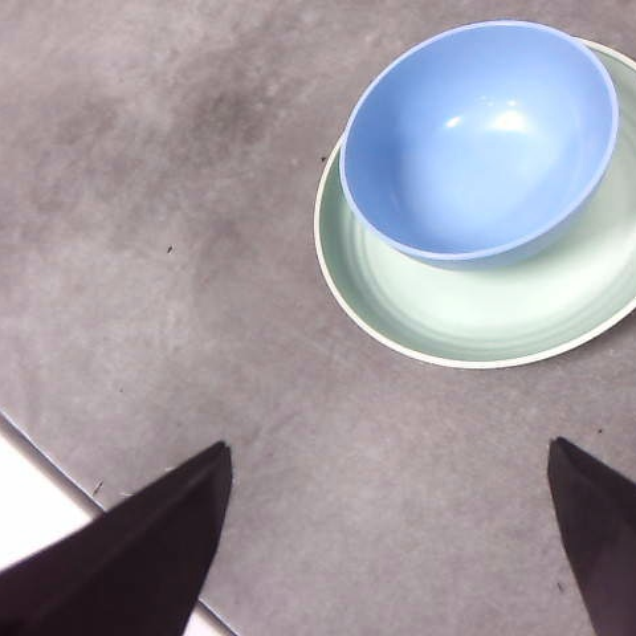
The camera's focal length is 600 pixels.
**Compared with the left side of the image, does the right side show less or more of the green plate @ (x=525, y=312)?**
More

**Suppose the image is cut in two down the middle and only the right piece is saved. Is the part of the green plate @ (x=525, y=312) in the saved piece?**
Yes

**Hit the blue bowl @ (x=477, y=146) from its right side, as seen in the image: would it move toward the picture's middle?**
Yes

